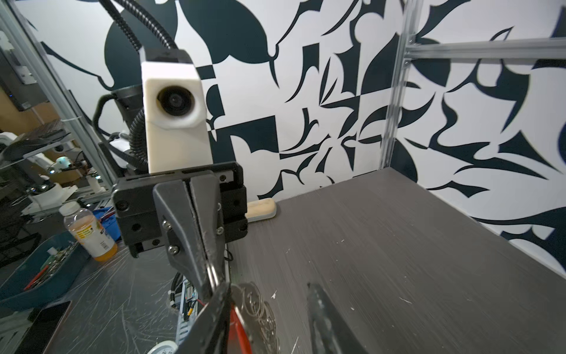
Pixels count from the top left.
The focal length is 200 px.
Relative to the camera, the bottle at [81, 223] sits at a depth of 58.5 centimeters.
